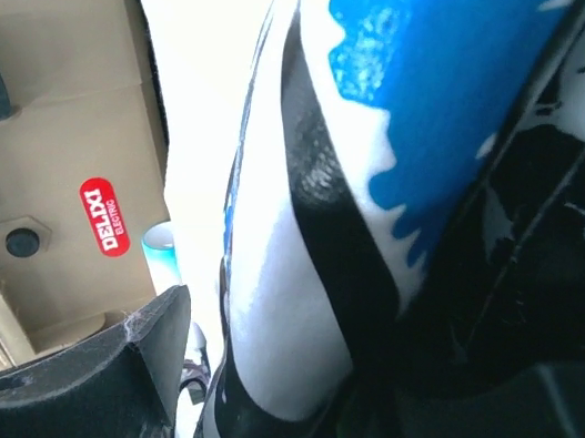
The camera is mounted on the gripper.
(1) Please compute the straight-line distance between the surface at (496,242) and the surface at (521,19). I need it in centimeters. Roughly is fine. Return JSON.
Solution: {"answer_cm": 4}
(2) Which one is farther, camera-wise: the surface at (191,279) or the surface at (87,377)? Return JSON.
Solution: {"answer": "surface at (191,279)"}
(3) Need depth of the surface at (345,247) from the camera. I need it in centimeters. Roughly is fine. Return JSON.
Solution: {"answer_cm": 7}
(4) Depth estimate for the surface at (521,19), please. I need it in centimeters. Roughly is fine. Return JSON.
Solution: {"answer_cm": 5}
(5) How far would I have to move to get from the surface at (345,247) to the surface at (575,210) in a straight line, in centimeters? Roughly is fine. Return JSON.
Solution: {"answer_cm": 3}
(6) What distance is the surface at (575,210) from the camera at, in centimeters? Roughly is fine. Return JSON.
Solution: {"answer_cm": 7}
